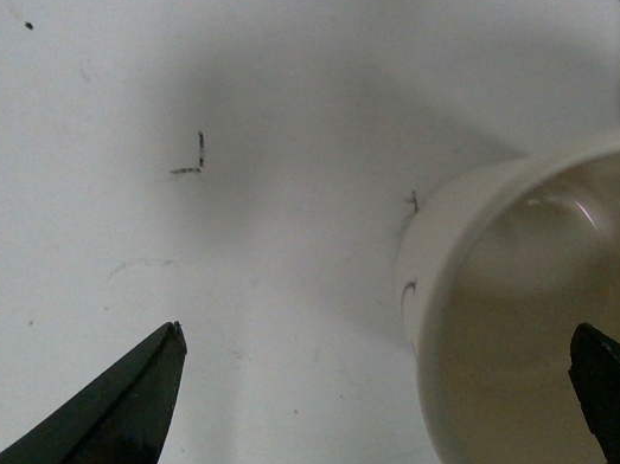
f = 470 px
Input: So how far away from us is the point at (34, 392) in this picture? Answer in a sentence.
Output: Looking through the camera, the point at (34, 392) is about 19.0 cm away.
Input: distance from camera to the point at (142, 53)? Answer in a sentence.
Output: The distance from the camera to the point at (142, 53) is 17.7 cm.
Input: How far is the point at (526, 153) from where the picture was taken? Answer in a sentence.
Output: Seen from the camera, the point at (526, 153) lies at a depth of 17.4 cm.
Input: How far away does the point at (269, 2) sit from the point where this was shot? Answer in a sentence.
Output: From where the picture was taken, the point at (269, 2) is about 17.3 cm away.
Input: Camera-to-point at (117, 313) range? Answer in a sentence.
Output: Seen from the camera, the point at (117, 313) lies at a depth of 18.7 cm.
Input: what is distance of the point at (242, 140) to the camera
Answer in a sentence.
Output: Measured from the camera, the point at (242, 140) is 17.9 cm away.
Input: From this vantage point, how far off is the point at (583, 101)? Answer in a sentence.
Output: The distance between the lens and the point at (583, 101) is 17.2 cm.
